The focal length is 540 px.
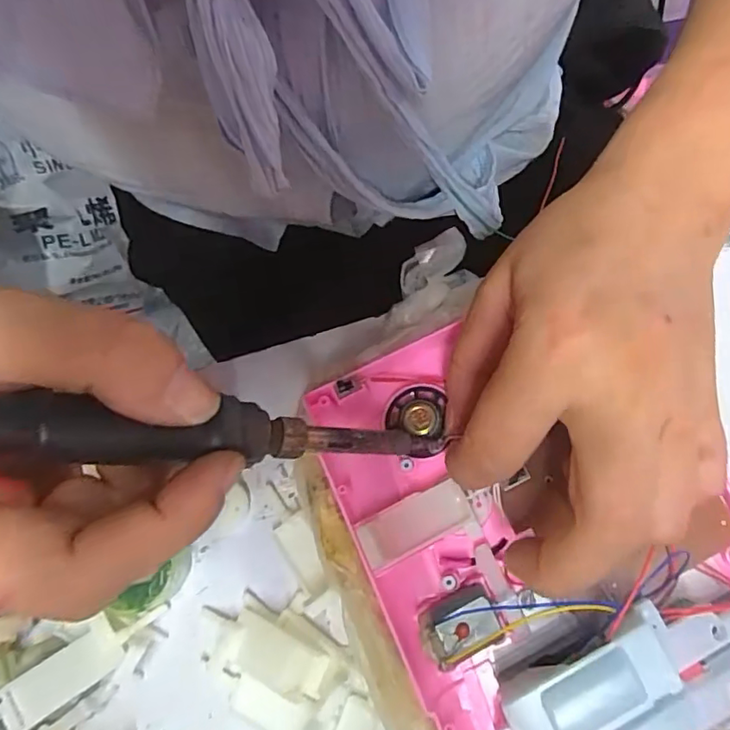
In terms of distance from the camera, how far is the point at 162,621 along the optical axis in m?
0.249

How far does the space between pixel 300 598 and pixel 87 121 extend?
0.204m

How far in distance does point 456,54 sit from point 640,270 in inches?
4.68

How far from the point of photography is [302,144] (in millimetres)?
221

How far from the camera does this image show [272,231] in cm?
33.9

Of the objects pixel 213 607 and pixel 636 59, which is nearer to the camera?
pixel 213 607

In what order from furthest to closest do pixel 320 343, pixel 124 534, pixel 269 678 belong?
pixel 320 343 > pixel 269 678 > pixel 124 534

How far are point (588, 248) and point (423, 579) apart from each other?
13.5cm

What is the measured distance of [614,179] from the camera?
0.561 ft

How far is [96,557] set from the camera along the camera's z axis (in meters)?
0.131

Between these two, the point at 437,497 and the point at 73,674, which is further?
the point at 73,674

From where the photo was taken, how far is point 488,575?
0.191 metres

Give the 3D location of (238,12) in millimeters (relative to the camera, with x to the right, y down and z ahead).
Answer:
(-36, -107, 167)

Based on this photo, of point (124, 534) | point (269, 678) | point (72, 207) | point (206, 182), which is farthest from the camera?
point (72, 207)

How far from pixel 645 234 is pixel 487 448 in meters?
0.085

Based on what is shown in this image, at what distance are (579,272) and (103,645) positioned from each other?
0.229 meters

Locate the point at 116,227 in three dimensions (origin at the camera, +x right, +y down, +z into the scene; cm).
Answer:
(-34.3, -20.1, 84.1)

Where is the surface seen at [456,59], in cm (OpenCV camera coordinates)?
(3.8, -12.3, 20.7)

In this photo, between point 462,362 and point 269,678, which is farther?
point 269,678

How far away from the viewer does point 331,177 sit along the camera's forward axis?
23.9 centimetres

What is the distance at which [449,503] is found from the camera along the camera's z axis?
20.1 centimetres

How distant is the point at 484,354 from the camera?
0.190 m

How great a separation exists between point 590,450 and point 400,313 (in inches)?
4.75
